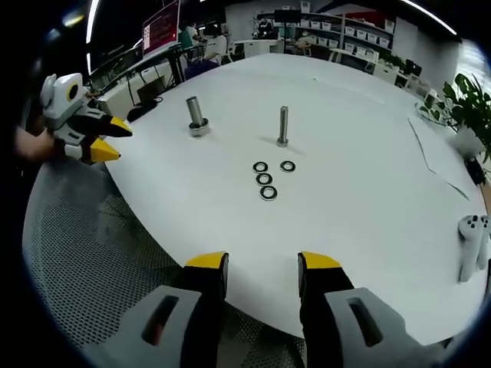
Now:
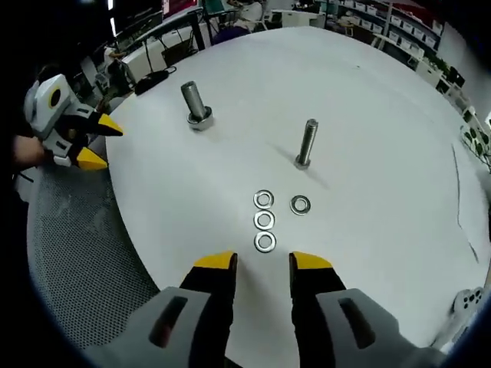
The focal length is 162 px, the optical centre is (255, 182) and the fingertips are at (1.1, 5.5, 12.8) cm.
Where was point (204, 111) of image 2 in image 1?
[202, 121]
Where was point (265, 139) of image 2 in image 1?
[251, 134]
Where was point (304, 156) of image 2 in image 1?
[283, 136]
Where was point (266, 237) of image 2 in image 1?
[268, 190]
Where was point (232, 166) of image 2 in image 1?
[230, 153]
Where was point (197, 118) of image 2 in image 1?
[197, 125]
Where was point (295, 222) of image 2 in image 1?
[287, 178]
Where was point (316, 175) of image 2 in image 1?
[295, 149]
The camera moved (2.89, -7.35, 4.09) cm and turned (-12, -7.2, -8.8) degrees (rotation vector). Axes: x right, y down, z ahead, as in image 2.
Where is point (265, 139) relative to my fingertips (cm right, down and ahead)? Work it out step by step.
Same point in image 1: (251, 134)
Lens distortion: small
With the camera's turn undone = (251, 134) rotated by (12, 7.2, 8.8) degrees = (283, 95)
Shift in y = 95 - 139 = -44 px
Pixels from centre = 95 - 182 = -87 px
Depth = (focal length * move down - pixels from centre * move ahead) / shift = (162 * (-7.35) - (-87) * 4.09) / (-44) = (-1190.7 - (-355.83)) / (-44) = -834.87 / (-44) = 19.0 cm
Right of the camera: about 1.3 cm
Down from the camera: about -5.2 cm
From the fingertips = (right, down, depth) - fingertips = (1.3, -5.2, 19.0) - (1.1, 5.5, 12.8) = (0.2, -10.7, 6.2) cm
Would closing now pinch that exact spot? no
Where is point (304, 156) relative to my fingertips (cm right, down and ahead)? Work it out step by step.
Same point in image 1: (283, 136)
Lens distortion: small
With the camera's turn undone = (283, 136) rotated by (12, 7.2, 8.8) degrees = (318, 101)
Shift in y = 101 - 156 = -55 px
Pixels from centre = 101 - 182 = -81 px
Depth = (focal length * move down - pixels from centre * move ahead) / shift = (162 * (-7.35) - (-81) * 4.09) / (-55) = (-1190.7 - (-331.29)) / (-55) = -859.41 / (-55) = 15.6 cm
Right of the camera: about 4.9 cm
Down from the camera: about -2.6 cm
From the fingertips = (right, down, depth) - fingertips = (4.9, -2.6, 15.6) - (1.1, 5.5, 12.8) = (3.8, -8.1, 2.8) cm
Would closing now pinch that exact spot? no
